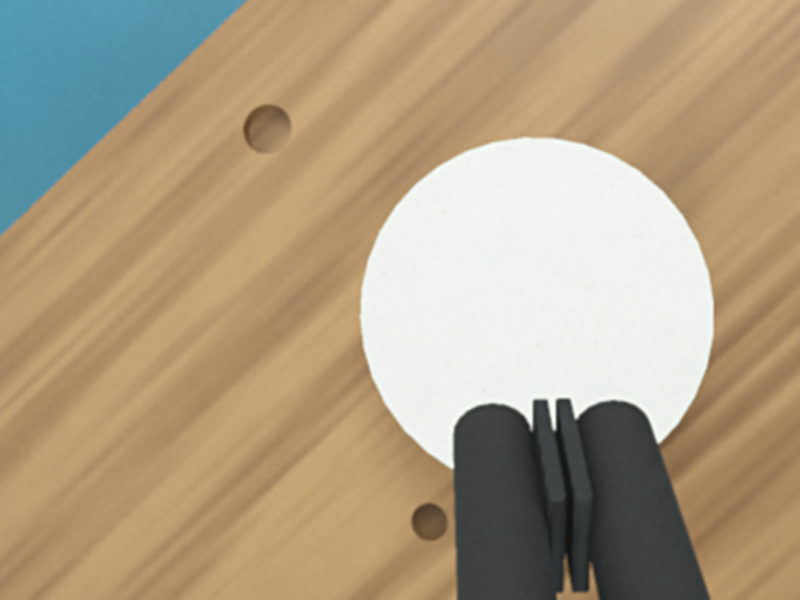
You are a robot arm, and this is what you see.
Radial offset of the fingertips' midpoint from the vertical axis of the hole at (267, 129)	0.07 meters
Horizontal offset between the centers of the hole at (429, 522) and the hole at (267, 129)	0.07 meters
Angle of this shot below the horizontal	80°
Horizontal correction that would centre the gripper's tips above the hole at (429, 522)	0.03 meters
